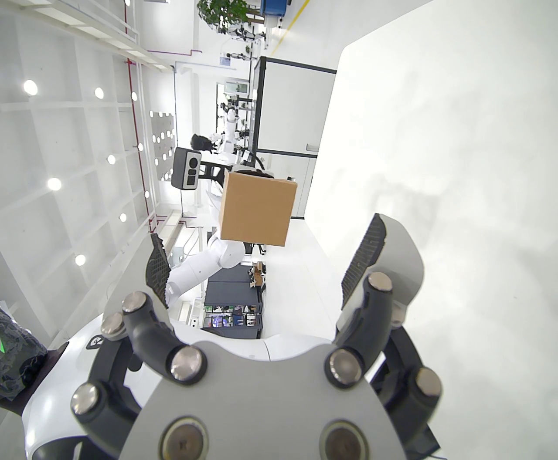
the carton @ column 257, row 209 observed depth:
25.2cm
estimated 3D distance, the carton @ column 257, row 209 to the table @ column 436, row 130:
31.2cm
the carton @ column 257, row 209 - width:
8.6cm
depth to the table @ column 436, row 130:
31.6cm
